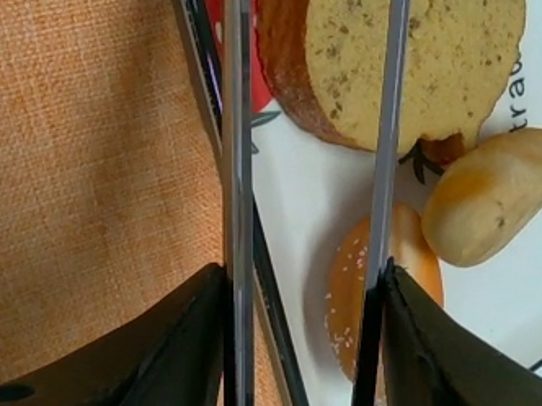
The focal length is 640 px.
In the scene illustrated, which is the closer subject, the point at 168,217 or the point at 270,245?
the point at 168,217

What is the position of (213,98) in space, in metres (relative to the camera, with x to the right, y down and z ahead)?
(-0.019, -0.036, 0.222)

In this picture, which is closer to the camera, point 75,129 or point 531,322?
point 75,129

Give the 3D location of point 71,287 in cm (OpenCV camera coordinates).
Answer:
(-6.5, 2.8, 21.5)

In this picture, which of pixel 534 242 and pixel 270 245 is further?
pixel 534 242

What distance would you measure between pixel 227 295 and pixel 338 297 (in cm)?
12.0

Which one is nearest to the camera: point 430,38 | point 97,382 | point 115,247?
point 97,382

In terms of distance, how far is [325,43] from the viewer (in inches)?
8.82

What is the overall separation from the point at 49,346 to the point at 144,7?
0.114 m

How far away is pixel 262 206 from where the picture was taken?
0.822 ft

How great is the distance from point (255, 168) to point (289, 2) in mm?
63

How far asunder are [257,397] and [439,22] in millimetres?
165

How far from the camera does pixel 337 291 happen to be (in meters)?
0.258

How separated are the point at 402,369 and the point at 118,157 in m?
0.136

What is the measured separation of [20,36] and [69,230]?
0.199 ft

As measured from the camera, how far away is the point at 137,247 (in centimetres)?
22.1

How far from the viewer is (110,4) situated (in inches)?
7.79

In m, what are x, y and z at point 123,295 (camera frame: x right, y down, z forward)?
(-0.050, 0.032, 0.223)

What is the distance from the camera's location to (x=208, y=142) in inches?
8.83

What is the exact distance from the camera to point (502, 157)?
0.772 ft

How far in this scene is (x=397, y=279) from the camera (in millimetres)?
128

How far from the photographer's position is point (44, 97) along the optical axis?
0.197 metres

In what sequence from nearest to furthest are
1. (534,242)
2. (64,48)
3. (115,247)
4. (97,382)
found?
(97,382), (64,48), (115,247), (534,242)
